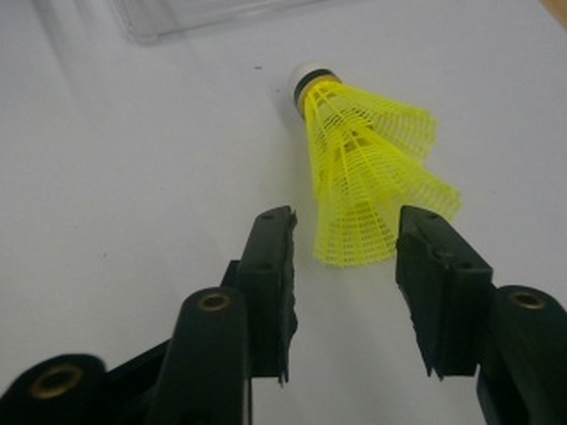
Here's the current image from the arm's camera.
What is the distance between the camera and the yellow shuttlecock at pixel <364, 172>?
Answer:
6.4 inches.
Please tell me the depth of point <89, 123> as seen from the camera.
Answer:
8.0 inches.
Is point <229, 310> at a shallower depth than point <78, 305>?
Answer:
Yes.
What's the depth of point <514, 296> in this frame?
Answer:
2.6 inches.
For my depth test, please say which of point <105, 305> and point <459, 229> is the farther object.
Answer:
Point <459, 229>.
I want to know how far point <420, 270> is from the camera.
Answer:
3.3 inches.
